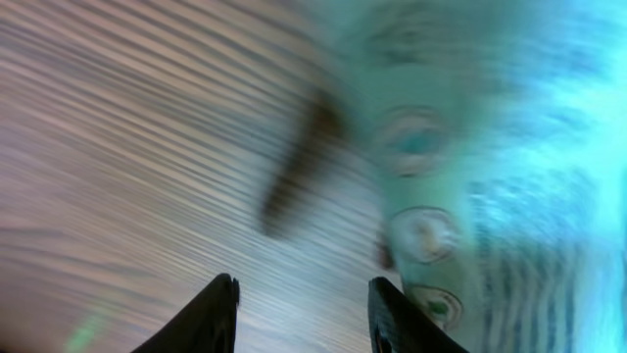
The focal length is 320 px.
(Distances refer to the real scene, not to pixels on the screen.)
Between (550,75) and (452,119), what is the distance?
0.062 ft

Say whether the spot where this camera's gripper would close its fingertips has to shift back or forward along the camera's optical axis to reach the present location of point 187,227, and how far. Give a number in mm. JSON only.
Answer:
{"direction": "forward", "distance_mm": 21}

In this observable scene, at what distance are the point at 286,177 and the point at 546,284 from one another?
7.8 cm

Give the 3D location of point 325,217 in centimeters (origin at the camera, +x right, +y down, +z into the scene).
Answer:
(0.5, 1.3, 9.7)

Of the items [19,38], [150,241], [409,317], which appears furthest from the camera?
[150,241]

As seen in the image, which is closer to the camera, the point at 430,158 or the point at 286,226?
the point at 430,158

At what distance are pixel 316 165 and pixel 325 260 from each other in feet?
0.122

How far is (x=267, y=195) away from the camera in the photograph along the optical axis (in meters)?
0.098

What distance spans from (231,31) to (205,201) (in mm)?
56

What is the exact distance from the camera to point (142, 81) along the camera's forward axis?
8.7 centimetres

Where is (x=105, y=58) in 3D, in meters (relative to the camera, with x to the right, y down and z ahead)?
(-0.056, -0.032, 0.086)

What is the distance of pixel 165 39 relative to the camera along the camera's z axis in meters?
0.079

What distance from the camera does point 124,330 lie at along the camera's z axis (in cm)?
17.8

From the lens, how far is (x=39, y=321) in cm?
20.2

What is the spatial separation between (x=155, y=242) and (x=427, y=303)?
10.3 centimetres

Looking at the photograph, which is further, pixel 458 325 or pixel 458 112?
pixel 458 325

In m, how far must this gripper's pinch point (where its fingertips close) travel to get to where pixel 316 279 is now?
0.019

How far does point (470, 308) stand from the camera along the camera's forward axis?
0.317 feet

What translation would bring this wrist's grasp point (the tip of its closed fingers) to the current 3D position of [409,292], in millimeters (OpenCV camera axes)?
(31, 2, 5)

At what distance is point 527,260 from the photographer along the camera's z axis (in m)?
0.084

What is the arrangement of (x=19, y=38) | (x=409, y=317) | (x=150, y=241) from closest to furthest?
(x=409, y=317) → (x=19, y=38) → (x=150, y=241)

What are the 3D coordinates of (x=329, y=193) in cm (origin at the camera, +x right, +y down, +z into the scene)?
(0.5, 0.5, 9.2)

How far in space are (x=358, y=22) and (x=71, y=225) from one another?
14.2cm

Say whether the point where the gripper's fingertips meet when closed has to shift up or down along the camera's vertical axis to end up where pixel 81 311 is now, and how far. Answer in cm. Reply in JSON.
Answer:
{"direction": "down", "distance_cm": 4.3}

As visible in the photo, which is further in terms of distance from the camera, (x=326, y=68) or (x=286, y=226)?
(x=286, y=226)

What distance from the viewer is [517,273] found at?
8.7 centimetres

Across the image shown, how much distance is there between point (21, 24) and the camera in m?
0.087
